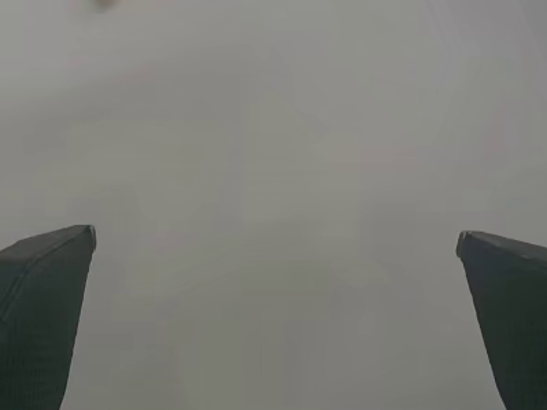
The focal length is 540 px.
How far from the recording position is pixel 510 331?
85 mm

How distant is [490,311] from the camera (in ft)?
0.303

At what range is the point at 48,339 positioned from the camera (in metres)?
0.075

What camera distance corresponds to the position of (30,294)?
6.9 cm

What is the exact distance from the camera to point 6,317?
63 millimetres

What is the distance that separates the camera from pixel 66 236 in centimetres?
8.9

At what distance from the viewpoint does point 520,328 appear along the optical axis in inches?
3.24
